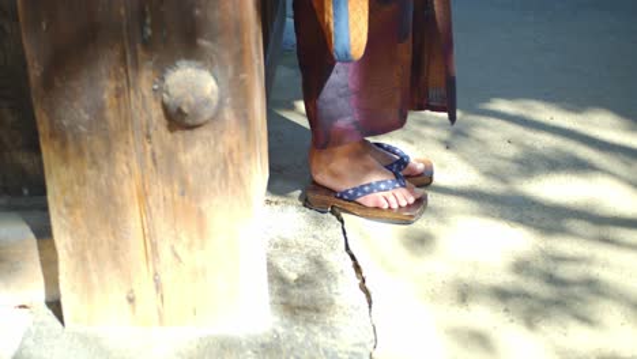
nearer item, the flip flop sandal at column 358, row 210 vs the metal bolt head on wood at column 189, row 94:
The metal bolt head on wood.
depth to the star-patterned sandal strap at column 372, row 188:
2.36m.
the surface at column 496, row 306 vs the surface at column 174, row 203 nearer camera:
The surface at column 174, row 203.
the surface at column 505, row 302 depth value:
2.17m.
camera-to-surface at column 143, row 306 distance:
1.88m.
